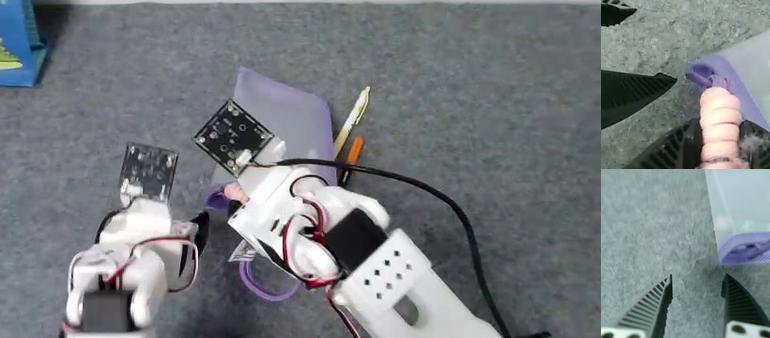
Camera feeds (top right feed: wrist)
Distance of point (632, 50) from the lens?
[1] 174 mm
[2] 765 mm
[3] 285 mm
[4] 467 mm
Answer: 3
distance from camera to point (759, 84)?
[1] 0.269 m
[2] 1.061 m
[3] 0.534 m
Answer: 1
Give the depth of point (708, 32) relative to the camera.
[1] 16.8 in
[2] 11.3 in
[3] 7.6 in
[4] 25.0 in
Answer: 2
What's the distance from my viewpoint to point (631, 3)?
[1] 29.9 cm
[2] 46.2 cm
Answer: 1
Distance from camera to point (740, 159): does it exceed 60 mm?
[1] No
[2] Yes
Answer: 2
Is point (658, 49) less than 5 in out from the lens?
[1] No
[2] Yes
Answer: 1
